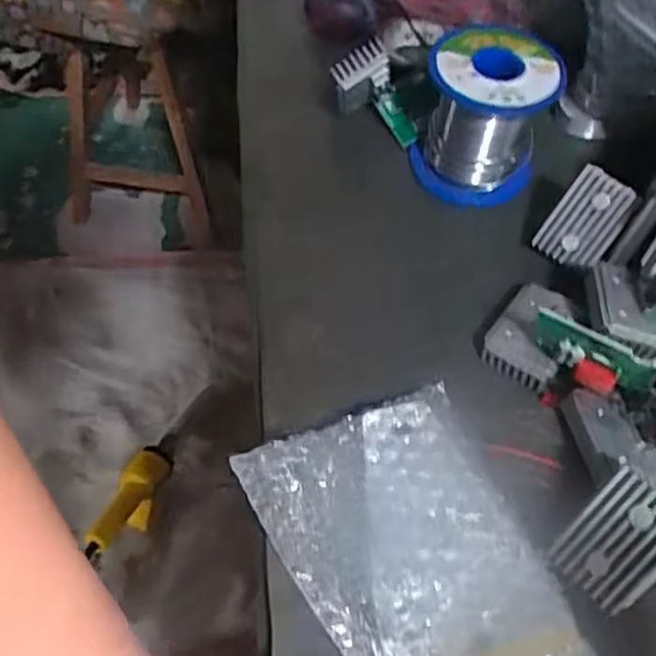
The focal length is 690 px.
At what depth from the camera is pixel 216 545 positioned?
1038 millimetres

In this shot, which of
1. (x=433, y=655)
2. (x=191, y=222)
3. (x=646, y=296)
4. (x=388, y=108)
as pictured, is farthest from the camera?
(x=191, y=222)

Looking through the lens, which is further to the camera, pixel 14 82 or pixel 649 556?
pixel 14 82

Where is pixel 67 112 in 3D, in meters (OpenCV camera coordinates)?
(-0.613, -0.505, 1.617)

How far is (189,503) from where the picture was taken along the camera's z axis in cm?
108.0

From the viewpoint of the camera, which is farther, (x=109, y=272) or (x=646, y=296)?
(x=109, y=272)

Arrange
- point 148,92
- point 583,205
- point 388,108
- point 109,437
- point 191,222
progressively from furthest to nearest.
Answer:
point 148,92 → point 191,222 → point 109,437 → point 388,108 → point 583,205

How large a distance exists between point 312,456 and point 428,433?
4.9cm

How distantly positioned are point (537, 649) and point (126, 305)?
4.038ft

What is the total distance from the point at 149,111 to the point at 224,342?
26.21 inches

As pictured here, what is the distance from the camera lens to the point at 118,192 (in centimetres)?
142.9

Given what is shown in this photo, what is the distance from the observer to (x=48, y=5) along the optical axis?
1014 millimetres

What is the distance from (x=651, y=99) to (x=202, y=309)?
107.4 centimetres

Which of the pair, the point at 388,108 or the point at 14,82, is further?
the point at 14,82

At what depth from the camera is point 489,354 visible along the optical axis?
312 mm

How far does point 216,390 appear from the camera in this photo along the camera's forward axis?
1147mm

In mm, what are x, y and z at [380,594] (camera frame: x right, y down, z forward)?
(18, 90, 232)

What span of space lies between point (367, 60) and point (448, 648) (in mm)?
283

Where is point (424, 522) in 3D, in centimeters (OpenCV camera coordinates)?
(3.5, 7.1, 25.2)

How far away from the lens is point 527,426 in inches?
11.70

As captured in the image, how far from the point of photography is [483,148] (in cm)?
35.5

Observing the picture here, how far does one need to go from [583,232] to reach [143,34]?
95.1 cm

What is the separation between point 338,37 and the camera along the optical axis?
44.5 cm
